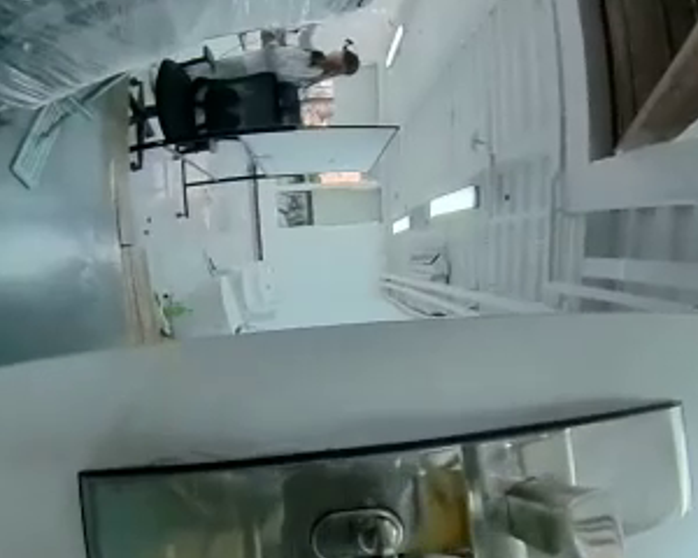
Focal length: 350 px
<question>What's the distance between the point at (364, 333) and the plate at (205, 526)? Use cm.</question>
<answer>Approximately 10.1 cm.</answer>
<question>Okay, the keyhole cylinder at (364, 535) versus the point at (280, 354): which one's closer to the camera?</question>
<answer>The keyhole cylinder at (364, 535).</answer>
<question>How much distance separates the camera from the point at (482, 170)? Use cm.</question>
<answer>Approximately 288.0 cm.</answer>
<question>Is the point at (364, 333) in front of the point at (364, 461), as seen from the camera?</question>
<answer>No.</answer>
<question>Estimate the depth separation of the point at (305, 182) relative to the point at (182, 194). Use cm.</question>
<answer>Approximately 188.6 cm.</answer>
<question>Distance of the point at (482, 170) relative to the keyhole cylinder at (364, 535)? Use cm.</question>
<answer>Approximately 314.6 cm.</answer>
<question>Going by depth from the camera, is the plate at (205, 526) the nearer one relative to the point at (443, 354)?</question>
<answer>Yes.</answer>
